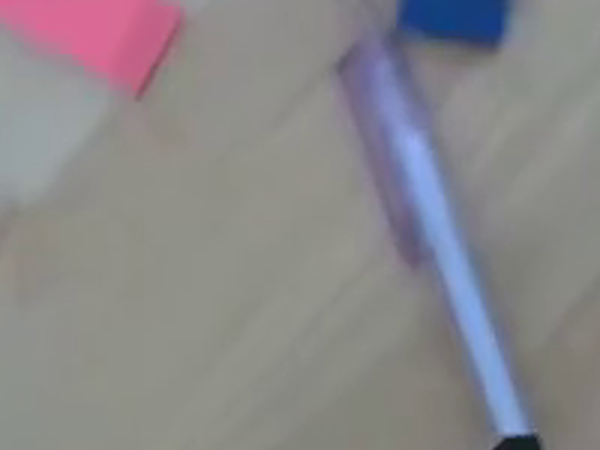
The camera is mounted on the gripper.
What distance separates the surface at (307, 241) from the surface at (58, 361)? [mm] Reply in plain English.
The Euclidean distance from the surface at (307, 241) to the surface at (58, 361) measures 56 mm.
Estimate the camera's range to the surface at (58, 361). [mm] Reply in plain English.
The surface at (58, 361) sits 206 mm from the camera.
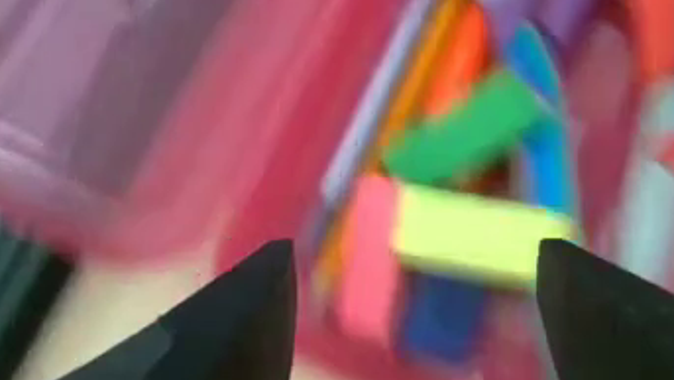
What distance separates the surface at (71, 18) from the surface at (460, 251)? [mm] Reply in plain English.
The Euclidean distance from the surface at (71, 18) to the surface at (460, 251) measures 164 mm.
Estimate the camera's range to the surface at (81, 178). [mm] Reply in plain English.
The surface at (81, 178) sits 211 mm from the camera.
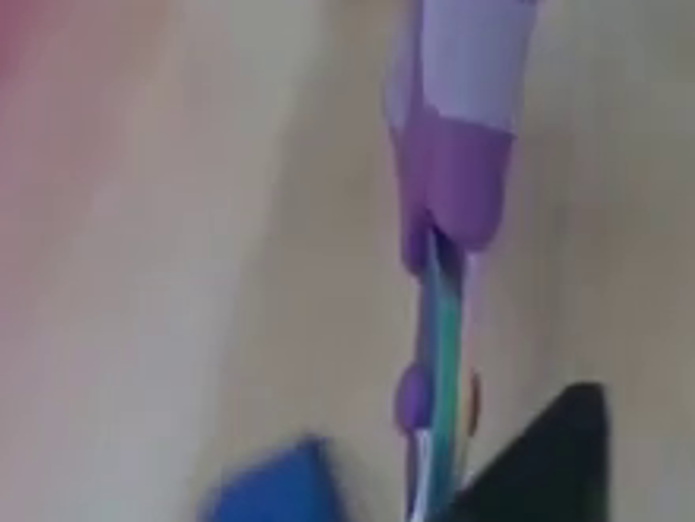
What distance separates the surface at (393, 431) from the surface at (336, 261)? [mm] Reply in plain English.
The Euclidean distance from the surface at (393, 431) to the surface at (336, 261) measures 40 mm.
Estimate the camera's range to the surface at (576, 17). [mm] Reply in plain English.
The surface at (576, 17) sits 205 mm from the camera.
